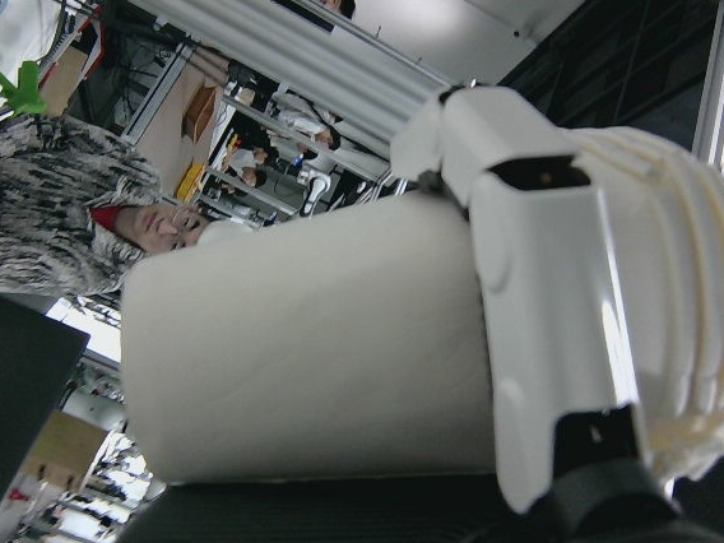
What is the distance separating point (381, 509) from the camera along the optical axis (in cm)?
11.1

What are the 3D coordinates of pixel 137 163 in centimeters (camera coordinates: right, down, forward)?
(-55.1, -26.4, 143.9)

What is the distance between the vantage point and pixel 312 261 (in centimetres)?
11.3

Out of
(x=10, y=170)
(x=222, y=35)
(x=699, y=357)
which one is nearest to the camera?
(x=699, y=357)

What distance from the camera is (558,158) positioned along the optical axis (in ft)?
0.29

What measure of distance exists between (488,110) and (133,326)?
0.08 m

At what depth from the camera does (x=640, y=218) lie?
0.10 m

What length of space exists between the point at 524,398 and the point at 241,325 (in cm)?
5.5

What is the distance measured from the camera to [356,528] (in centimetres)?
10.4

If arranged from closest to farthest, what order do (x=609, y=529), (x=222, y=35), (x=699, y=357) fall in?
(x=609, y=529) → (x=699, y=357) → (x=222, y=35)

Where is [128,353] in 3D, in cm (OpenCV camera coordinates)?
(-4.7, 1.7, 11.9)

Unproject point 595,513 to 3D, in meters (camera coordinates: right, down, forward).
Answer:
(0.028, 0.029, 0.071)

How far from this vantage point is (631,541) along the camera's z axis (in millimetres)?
69

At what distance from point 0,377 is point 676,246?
67.8cm

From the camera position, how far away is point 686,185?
100 mm

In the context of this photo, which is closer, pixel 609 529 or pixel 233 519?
pixel 609 529

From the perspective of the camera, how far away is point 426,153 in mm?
113

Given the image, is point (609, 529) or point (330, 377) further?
point (330, 377)

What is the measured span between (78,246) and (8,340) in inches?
29.87

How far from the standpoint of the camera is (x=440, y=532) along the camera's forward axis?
102 mm

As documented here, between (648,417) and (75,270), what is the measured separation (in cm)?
141.8

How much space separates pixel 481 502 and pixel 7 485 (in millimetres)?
629

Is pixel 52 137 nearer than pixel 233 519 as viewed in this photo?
No
